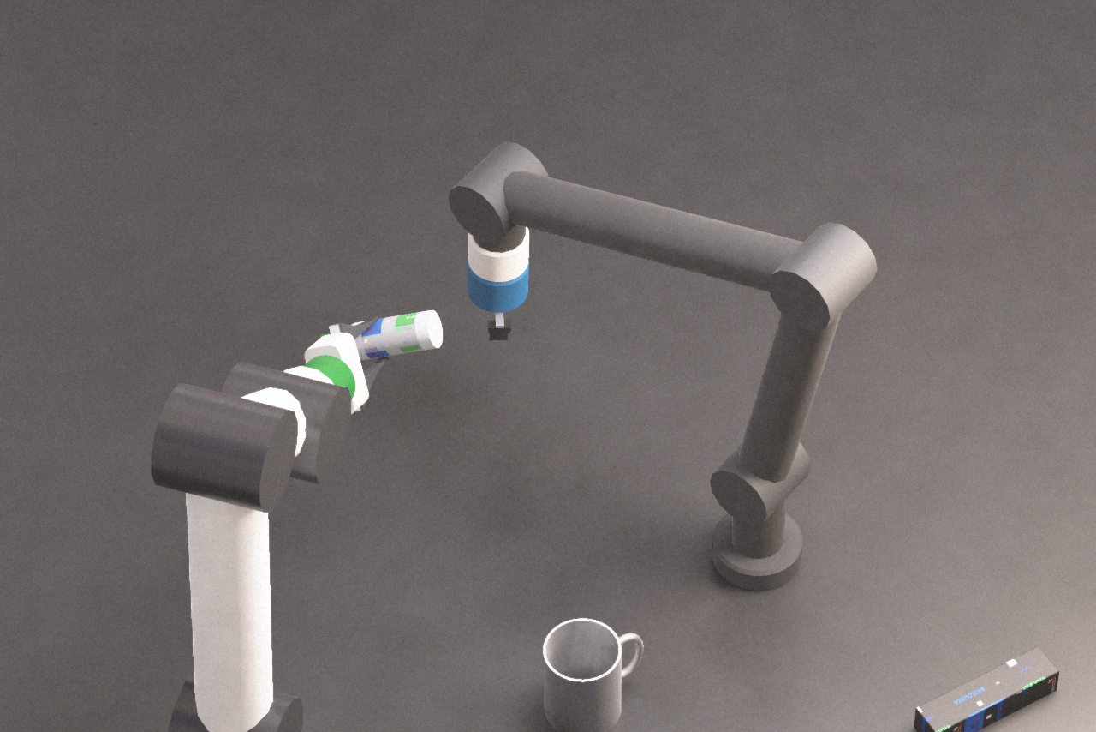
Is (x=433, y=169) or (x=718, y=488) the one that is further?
(x=433, y=169)

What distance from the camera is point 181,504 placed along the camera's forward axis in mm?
4719

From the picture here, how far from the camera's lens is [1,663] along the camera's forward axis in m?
4.57

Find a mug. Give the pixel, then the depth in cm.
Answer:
[585,675], 454.0 cm

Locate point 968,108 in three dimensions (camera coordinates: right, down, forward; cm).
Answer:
(54.9, -33.6, 513.1)

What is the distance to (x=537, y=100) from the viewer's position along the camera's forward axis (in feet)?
16.90

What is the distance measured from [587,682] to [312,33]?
1.21 m

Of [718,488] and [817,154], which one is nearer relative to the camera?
[718,488]

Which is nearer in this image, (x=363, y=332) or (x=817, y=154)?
(x=363, y=332)

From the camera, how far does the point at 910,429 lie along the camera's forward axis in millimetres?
4781

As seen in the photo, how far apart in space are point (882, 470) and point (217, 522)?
1.03 m

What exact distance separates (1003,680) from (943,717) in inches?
3.48

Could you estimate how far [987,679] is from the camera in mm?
4488

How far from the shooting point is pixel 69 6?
5.28 meters

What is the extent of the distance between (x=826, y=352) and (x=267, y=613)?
2.228 feet

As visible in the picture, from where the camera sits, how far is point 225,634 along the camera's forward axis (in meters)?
4.13

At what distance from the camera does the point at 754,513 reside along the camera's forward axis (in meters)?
4.51

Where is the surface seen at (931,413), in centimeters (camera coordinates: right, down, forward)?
(46.7, 5.8, 479.6)
